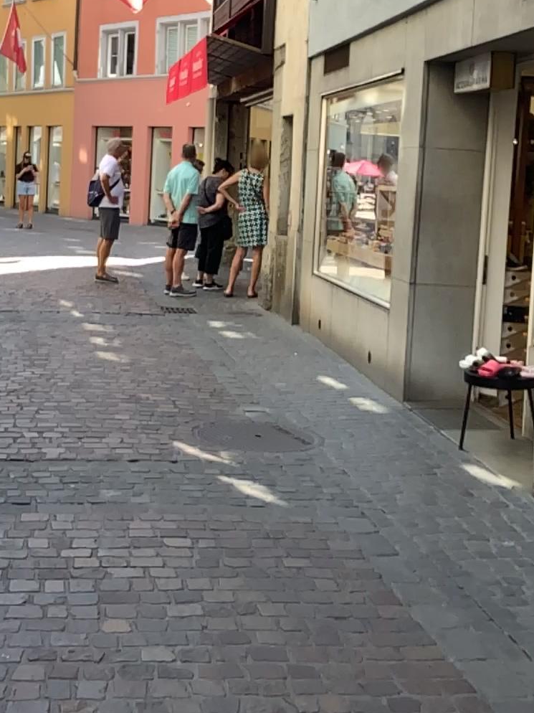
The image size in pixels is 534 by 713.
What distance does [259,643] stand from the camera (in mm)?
3582

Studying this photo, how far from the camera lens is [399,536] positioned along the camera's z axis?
475 centimetres

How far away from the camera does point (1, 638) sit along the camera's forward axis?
11.5 ft

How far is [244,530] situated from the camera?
4669mm

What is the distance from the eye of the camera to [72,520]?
464cm

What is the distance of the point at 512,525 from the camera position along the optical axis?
4.98 metres
